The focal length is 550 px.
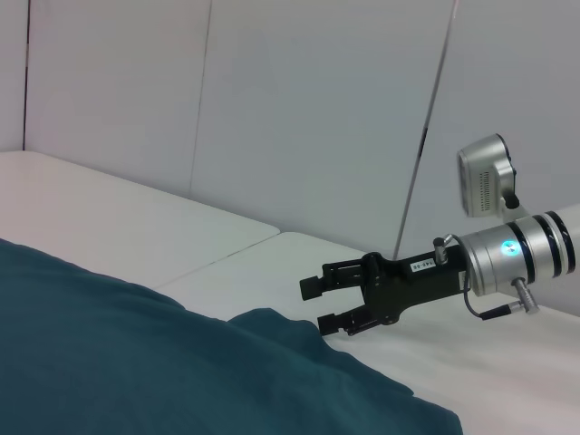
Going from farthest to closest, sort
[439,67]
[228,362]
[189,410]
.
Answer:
[439,67] → [228,362] → [189,410]

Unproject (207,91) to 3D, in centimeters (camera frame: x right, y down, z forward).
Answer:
(-12.9, -21.8, 92.8)

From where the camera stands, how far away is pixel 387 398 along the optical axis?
45.2 cm

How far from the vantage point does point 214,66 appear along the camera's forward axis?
91.3cm

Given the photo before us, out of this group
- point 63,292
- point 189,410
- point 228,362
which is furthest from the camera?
point 63,292

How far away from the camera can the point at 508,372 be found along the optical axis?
0.549 meters

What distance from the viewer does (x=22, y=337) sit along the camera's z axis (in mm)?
463

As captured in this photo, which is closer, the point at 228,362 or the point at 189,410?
the point at 189,410

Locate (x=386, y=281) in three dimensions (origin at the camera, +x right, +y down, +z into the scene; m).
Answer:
(0.094, 0.055, 0.508)

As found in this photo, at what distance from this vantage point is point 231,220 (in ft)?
2.948

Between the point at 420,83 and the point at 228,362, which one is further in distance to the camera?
the point at 420,83

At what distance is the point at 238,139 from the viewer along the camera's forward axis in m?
0.921

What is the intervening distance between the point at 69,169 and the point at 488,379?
0.804 m

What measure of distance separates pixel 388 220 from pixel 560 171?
0.786 feet

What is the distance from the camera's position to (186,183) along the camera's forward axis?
98.4cm

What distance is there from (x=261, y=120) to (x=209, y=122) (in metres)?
0.099

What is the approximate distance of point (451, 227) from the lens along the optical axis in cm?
80.1

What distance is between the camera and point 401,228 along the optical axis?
0.834 meters

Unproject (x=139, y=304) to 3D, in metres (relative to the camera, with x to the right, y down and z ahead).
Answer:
(-0.143, 0.082, 0.546)

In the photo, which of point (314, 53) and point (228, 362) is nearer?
point (228, 362)

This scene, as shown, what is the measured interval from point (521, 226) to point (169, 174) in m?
0.656

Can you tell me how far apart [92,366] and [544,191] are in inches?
23.64

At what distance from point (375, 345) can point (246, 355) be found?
14.8cm
